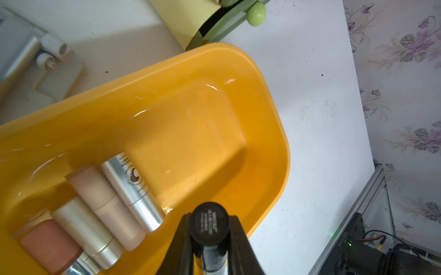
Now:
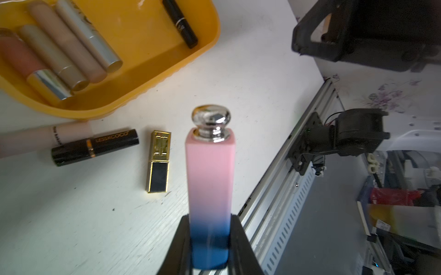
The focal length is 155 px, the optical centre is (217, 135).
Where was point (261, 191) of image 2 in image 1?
out of view
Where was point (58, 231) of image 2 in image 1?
out of view
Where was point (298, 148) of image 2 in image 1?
[333, 265]
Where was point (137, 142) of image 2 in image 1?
out of view
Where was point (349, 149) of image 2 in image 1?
out of view
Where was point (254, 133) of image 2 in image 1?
[290, 254]
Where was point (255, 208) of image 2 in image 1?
out of view
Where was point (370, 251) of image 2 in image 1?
out of view
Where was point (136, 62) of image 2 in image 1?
[181, 199]
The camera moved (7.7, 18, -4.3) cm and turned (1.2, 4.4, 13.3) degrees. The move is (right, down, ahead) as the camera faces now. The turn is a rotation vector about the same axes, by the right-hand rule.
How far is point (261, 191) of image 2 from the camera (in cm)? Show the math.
In image 1: out of view, so can't triangulate
Depth by eye ≈ 31.6 cm
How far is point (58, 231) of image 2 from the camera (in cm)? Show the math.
In image 1: out of view, so can't triangulate
Depth by eye ≈ 15.8 cm
